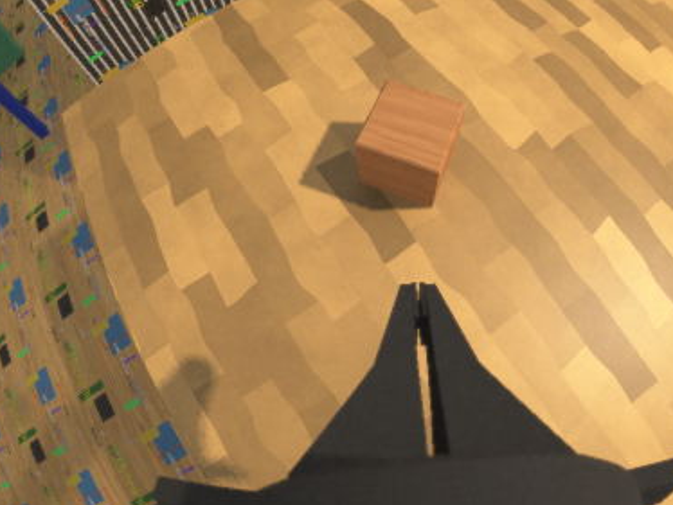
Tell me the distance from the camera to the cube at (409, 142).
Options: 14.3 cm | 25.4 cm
25.4 cm
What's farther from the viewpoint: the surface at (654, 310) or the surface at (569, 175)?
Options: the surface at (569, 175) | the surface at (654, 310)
the surface at (569, 175)
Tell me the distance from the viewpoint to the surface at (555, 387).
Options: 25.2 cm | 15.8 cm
25.2 cm
